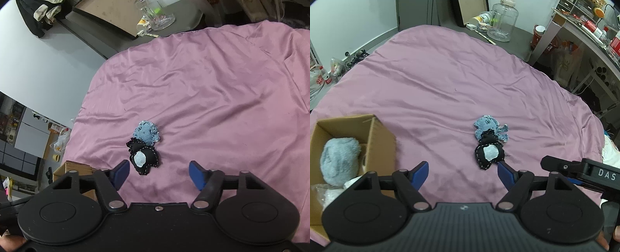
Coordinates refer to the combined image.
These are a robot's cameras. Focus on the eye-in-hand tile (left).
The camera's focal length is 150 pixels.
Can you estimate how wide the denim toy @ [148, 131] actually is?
around 4.1 cm

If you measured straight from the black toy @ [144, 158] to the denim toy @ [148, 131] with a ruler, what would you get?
around 5.5 cm

